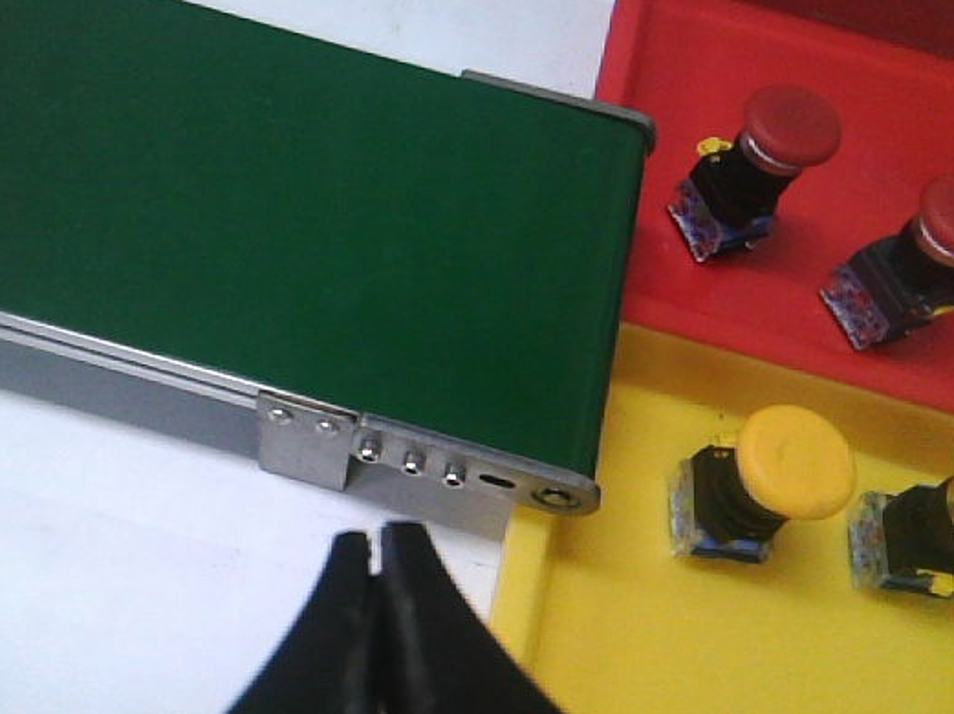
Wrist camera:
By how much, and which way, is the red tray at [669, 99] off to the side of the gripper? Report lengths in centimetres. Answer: I'd say 14.2cm right.
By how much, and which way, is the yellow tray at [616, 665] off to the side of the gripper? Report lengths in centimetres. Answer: I'd say 8.3cm right.
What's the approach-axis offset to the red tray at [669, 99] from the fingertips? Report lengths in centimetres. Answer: 36.8cm or so.
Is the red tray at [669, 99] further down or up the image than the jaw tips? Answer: In the image, the red tray at [669, 99] appears further up.
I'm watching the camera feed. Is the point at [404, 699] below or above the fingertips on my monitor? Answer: In the image, the point at [404, 699] is below the fingertips.
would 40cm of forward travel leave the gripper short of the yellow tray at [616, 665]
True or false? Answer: false
